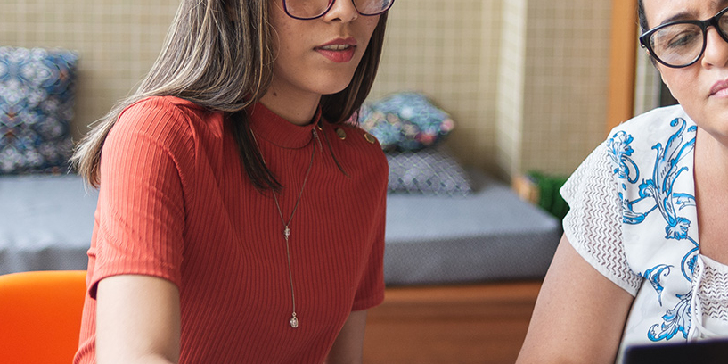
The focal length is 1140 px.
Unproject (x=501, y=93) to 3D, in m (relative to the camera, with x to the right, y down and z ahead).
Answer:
(0.54, -0.35, 4.41)

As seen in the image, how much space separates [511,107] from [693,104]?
2832 millimetres

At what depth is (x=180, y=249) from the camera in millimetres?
1280

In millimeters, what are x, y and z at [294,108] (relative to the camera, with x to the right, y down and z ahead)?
(-91, -97, 1515)

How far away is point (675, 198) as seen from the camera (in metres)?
1.49

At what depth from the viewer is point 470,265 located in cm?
330

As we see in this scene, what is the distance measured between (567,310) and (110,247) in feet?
2.00

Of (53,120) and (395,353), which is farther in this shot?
(53,120)

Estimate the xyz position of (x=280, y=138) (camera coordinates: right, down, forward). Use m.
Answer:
(-0.11, -0.06, 1.49)

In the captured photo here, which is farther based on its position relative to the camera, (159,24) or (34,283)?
(159,24)

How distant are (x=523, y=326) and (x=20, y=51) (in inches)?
82.5

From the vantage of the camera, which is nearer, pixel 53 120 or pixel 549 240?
pixel 549 240

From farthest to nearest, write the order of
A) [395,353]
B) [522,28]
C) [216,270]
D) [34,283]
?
[522,28] > [395,353] > [34,283] > [216,270]

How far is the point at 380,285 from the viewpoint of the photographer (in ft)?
5.46

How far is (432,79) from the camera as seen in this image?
4.45 meters

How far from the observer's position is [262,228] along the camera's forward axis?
56.9 inches

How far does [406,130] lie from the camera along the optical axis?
4.02 metres

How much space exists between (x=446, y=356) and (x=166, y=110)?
2073 millimetres

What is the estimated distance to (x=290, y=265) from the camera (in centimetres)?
147

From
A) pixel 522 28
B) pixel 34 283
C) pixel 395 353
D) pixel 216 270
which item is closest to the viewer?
pixel 216 270

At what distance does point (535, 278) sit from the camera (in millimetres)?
3363

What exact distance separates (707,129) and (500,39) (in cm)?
309

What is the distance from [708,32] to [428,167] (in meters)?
2.58
